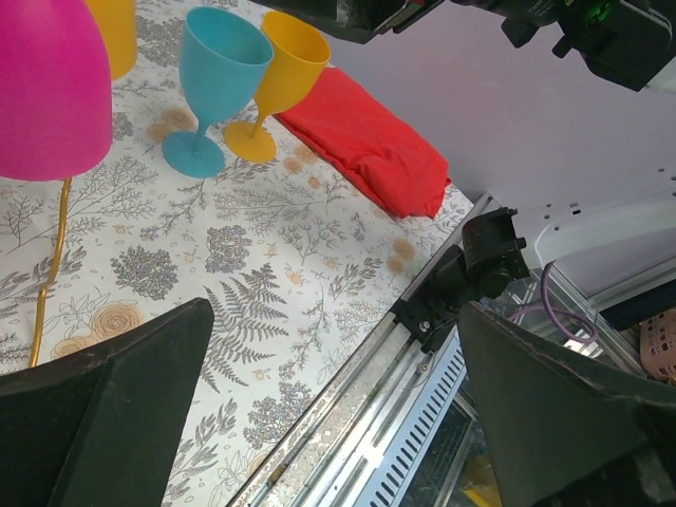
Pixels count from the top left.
**Question:** Answer this for the image: the surface at <50, 388> closer to the camera than the surface at <523, 371>? (yes/no)
**Answer:** yes

**Question:** checking depth order, the surface at <199, 319> or the surface at <502, 346> nearer the camera?
**Answer:** Looks like the surface at <502, 346>.

**Question:** which one closer to camera, the surface at <401, 143> or the surface at <282, 192>?
**Answer:** It looks like the surface at <282, 192> is nearer.

**Question:** Less than 1 metre from the camera: is that where the surface at <220, 138> is? (yes/no)
**Answer:** yes

**Question:** Could you work out the distance between the surface at <401, 143> and the surface at <220, 138>? No need to be exact.
**Answer:** Just about 0.31 metres.

